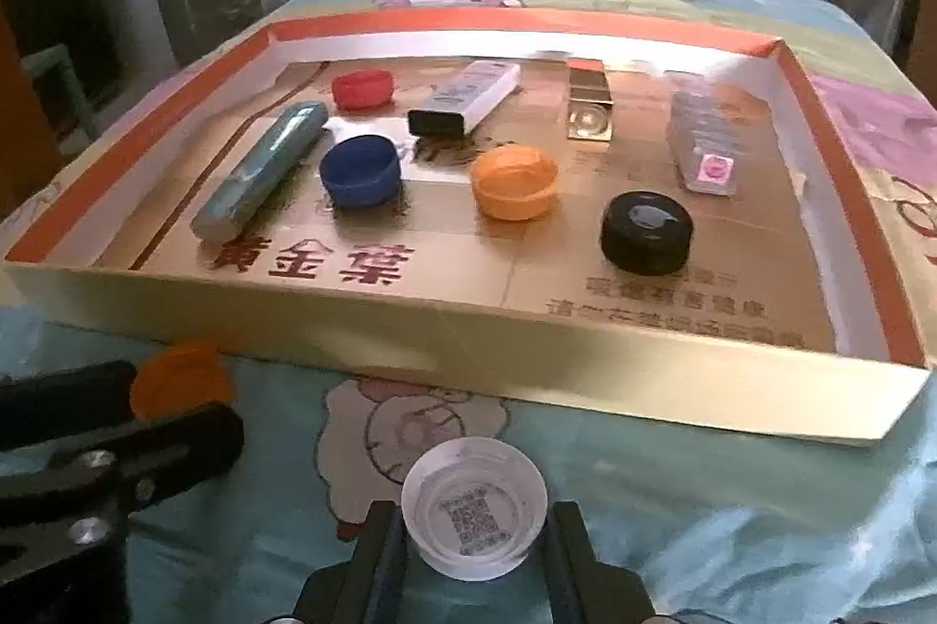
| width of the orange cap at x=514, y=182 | 0.03 m |
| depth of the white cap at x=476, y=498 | 0.13 m |
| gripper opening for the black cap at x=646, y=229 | 0.03 m |
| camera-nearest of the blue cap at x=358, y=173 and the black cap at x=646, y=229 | The black cap |
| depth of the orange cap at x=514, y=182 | 0.20 m |
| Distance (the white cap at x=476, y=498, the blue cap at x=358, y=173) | 0.13 m |
